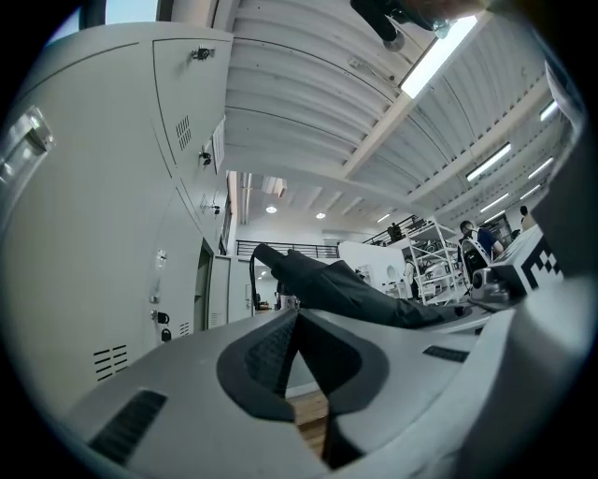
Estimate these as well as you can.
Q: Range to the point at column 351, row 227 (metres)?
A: It's roughly 6.335 m from the lens.
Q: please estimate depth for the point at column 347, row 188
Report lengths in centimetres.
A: About 205.8 cm from the camera.
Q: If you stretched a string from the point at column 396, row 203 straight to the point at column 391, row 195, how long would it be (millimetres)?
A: Approximately 272 mm.
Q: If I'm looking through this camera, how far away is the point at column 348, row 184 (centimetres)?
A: I'd say 198.3 cm.
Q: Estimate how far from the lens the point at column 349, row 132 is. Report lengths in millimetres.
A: 1460 mm.
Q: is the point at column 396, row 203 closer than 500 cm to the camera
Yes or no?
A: Yes
